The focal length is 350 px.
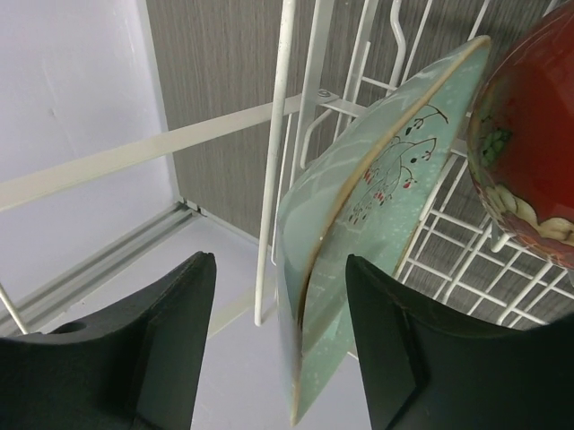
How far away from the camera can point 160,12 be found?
1.153 ft

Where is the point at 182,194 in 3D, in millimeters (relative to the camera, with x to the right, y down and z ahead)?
(-152, -32, 509)

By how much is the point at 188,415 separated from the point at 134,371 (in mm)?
49

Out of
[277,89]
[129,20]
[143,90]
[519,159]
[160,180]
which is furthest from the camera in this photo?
[160,180]

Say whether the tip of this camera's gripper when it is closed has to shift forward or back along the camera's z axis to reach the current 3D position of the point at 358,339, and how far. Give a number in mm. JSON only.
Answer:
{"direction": "back", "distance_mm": 27}

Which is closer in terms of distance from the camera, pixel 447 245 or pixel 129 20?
pixel 447 245

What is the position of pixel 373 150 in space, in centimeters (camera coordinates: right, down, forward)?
(2.4, -1.8, 9.7)

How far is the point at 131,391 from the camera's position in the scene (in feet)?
0.216

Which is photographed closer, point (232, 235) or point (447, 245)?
point (447, 245)

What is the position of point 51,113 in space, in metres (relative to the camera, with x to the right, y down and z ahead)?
(-0.245, -0.107, 0.361)

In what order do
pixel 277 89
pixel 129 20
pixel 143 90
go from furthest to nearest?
pixel 143 90, pixel 129 20, pixel 277 89

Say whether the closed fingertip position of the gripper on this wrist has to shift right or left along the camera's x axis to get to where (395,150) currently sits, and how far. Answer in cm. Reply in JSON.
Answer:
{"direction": "right", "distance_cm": 5.3}

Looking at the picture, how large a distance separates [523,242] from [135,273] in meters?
0.461

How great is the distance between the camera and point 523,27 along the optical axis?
19.5 cm

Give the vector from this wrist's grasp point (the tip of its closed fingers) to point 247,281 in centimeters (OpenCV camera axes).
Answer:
(-5.1, 7.1, 33.3)

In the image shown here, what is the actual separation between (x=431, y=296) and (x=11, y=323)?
449 millimetres

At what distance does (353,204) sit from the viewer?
0.157 meters

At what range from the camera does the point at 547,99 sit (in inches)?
4.15

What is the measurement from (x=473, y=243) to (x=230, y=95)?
258 millimetres

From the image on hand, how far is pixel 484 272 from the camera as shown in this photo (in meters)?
0.246

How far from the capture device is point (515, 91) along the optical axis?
119 mm

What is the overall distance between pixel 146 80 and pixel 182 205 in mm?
200

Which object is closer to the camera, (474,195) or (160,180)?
(474,195)

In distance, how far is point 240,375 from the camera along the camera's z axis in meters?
0.386

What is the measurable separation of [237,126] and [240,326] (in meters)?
0.320

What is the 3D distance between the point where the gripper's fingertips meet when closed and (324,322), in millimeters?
69

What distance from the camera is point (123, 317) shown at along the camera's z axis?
0.078m
